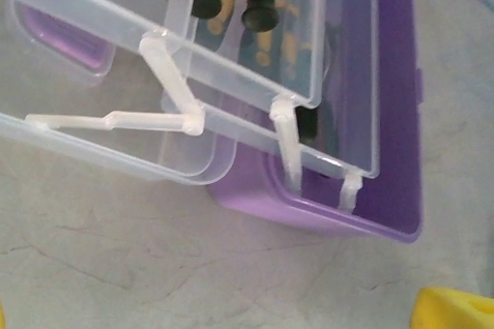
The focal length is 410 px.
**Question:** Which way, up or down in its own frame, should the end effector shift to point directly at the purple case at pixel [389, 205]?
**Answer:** down

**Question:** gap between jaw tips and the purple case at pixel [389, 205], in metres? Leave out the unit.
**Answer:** 0.259

